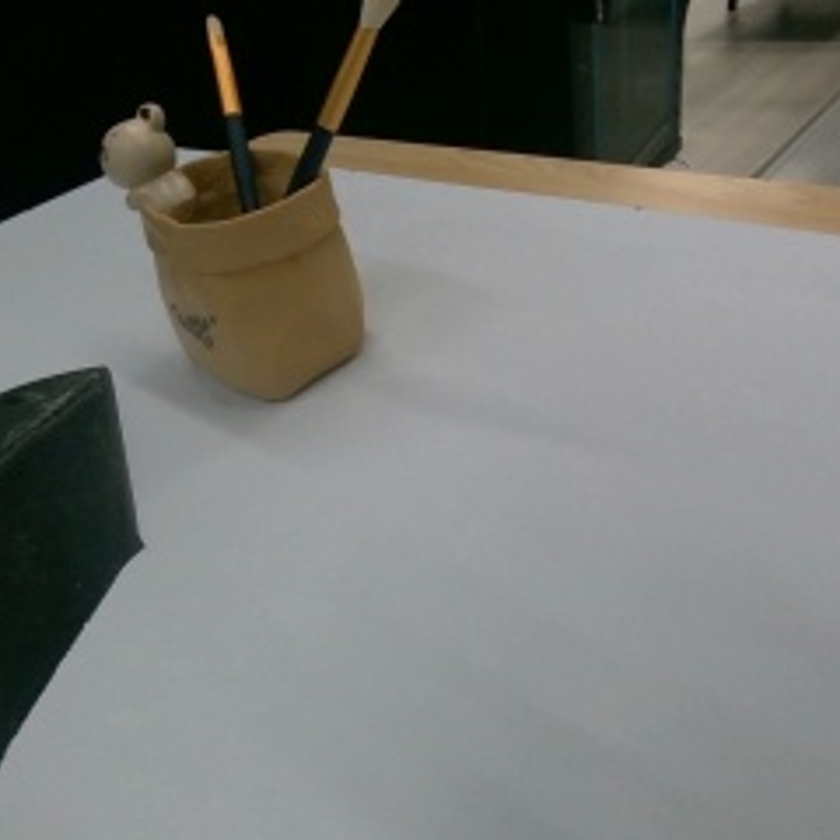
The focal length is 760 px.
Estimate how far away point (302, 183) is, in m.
0.270
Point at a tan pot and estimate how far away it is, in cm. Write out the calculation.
Pixel: (257, 271)
Endpoints: (167, 300), (349, 248)
Span in pixels = sqrt((349 - 167)^2 + (300 - 248)^2) = 189 px
Actual span: about 7.2 cm
Distance = focal length * actual span / span in pixels = 760 * 7.2 / 189 = 29.0 cm
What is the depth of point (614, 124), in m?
1.639
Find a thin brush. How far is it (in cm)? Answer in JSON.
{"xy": [320, 141], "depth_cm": 26.3}
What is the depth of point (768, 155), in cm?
210.3
